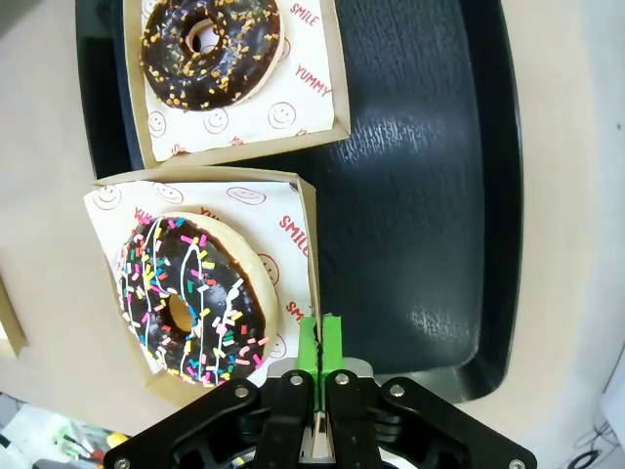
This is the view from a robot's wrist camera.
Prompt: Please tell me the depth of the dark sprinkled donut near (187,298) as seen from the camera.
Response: roughly 14.6 centimeters

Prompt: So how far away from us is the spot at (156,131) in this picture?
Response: roughly 20.0 centimeters

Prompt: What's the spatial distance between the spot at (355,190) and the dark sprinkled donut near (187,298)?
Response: roughly 12.7 centimeters

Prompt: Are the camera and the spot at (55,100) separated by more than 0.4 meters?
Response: no

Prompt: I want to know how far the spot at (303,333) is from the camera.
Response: roughly 13.3 centimeters

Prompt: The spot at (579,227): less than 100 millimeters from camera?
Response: no

